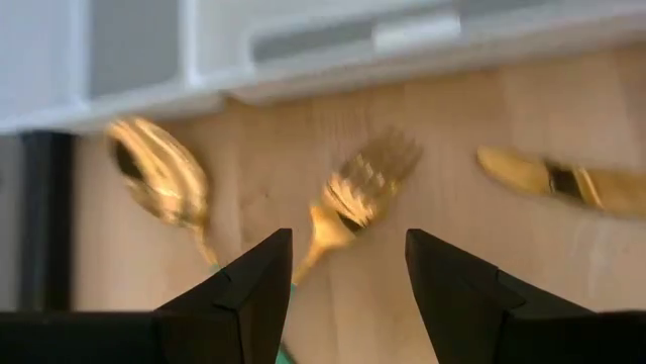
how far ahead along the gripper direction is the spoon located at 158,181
6.3 centimetres.
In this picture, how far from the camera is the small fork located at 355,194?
14.7 centimetres.
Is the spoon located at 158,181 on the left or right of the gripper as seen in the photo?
Left.
